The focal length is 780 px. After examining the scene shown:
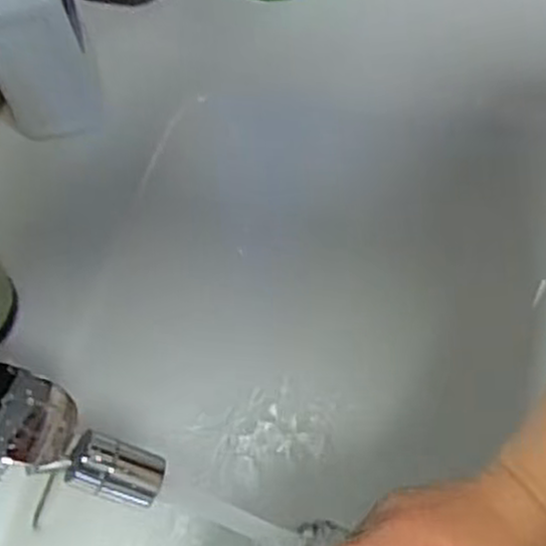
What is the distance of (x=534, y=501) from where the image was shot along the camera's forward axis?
35.0 cm

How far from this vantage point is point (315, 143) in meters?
0.58

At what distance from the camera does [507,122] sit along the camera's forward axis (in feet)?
1.81

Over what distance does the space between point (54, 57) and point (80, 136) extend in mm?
75

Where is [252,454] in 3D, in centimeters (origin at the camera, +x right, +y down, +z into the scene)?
(-1.5, 13.4, 57.5)

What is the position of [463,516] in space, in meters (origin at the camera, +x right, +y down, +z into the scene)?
(0.086, 0.110, 0.345)

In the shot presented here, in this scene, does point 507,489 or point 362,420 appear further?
point 362,420

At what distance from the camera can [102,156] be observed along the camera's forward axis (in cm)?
58.2

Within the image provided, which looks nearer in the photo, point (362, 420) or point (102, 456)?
point (102, 456)

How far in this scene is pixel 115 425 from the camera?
0.56 meters

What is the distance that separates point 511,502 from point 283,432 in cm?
25.2

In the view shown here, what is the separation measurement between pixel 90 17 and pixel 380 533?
18.56 inches

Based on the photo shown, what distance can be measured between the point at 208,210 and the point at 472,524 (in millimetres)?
325

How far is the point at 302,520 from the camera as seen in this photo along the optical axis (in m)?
0.55

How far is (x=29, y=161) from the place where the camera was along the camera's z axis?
1.869 ft

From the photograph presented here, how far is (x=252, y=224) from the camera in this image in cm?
59.3

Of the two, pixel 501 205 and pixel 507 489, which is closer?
pixel 507 489

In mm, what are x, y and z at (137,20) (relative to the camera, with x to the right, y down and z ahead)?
(-106, -199, 632)

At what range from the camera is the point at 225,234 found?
0.59m

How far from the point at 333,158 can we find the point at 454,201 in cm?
9.5
